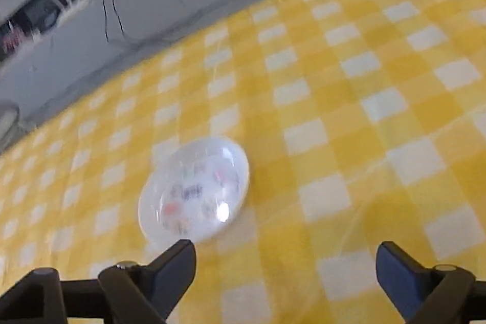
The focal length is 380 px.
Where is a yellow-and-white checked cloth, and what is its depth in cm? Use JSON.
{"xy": [411, 96], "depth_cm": 27.7}
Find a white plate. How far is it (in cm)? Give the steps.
Position in the image: (195, 193)
Edges: (147, 238), (243, 150)
Span in the image = sqrt((243 - 147)^2 + (238 - 150)^2) = 130 px
True span: about 9.9 cm
Depth = focal length * true span / span in the image = 380 * 9.9 / 130 = 28.9 cm
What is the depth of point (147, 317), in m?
0.07
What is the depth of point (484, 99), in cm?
24.8
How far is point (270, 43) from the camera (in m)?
0.40
